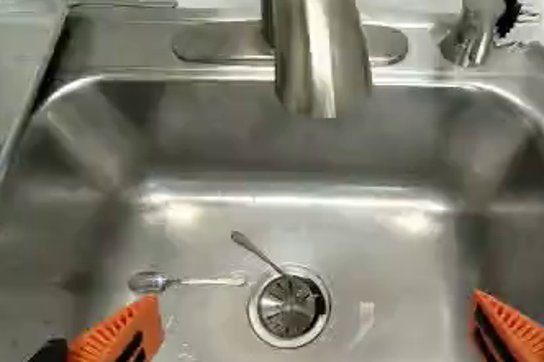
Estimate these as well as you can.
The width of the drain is 10.4 centimeters.
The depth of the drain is 49.5 centimeters.
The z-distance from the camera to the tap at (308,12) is 18.5 centimeters.
